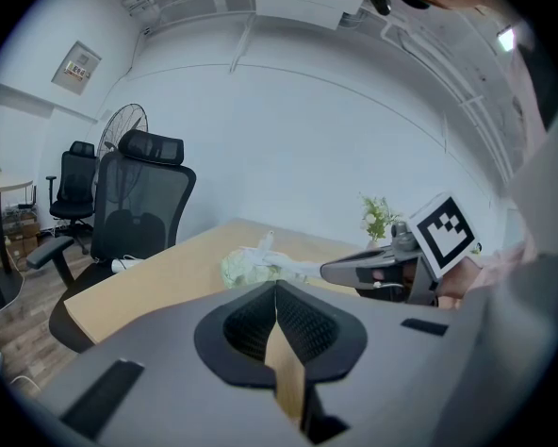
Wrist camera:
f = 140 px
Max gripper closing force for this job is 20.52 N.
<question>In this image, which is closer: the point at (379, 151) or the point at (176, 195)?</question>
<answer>The point at (176, 195)</answer>
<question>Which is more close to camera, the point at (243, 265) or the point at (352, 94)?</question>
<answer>The point at (243, 265)</answer>
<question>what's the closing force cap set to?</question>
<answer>20.52 N</answer>
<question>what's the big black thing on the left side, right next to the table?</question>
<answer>It's an office chair with a mesh back and a headrest.</answer>
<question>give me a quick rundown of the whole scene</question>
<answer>It's an indoor room with white walls, seen through a wide-angle camera with dark gripper jaws at the bottom. A light wood table holds a crumpled pale green and white item, with another gripper carrying a black-and-white square marker on the right. Black office chairs and a large fan are on the left, and some flowers are behind the gripper on the right.</answer>
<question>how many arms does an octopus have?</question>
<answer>An octopus has eight arms.</answer>
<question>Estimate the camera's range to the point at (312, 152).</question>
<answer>~986 mm</answer>
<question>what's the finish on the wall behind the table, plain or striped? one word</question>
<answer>Plain</answer>
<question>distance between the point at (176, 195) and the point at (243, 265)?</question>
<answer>~637 mm</answer>
